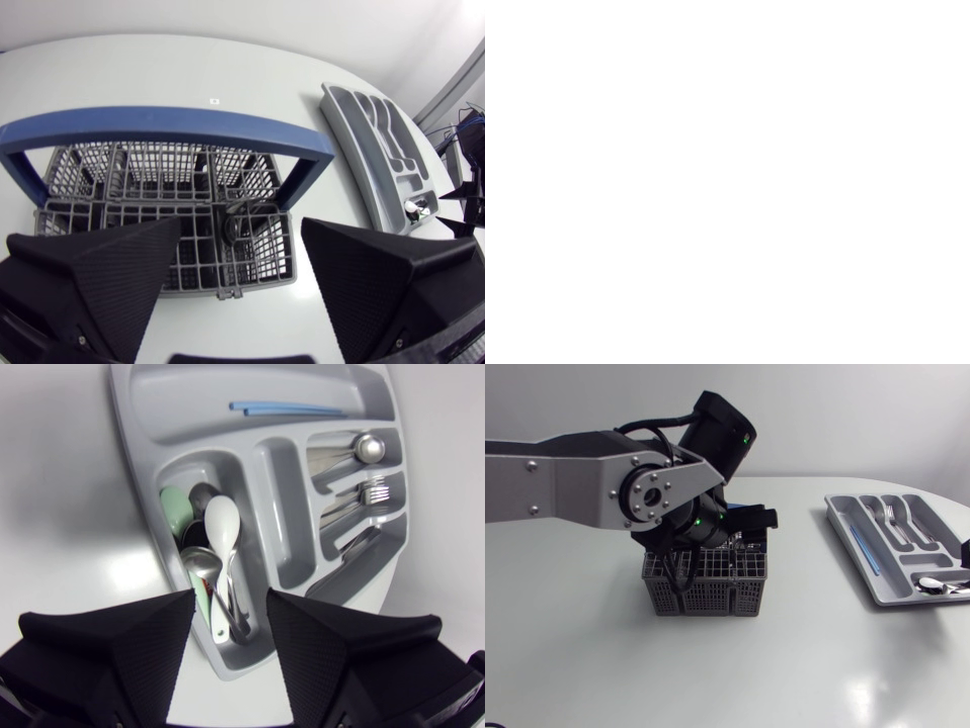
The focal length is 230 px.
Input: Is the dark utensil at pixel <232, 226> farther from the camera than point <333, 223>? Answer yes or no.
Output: yes
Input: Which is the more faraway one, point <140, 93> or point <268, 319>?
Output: point <140, 93>
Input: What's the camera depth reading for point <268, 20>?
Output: 51.6 centimeters
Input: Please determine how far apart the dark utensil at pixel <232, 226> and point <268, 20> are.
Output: 59.1 centimeters
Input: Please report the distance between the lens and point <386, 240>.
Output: 6.3 centimeters
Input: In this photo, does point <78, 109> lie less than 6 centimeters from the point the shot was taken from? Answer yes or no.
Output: no
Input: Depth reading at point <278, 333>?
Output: 25.3 centimeters
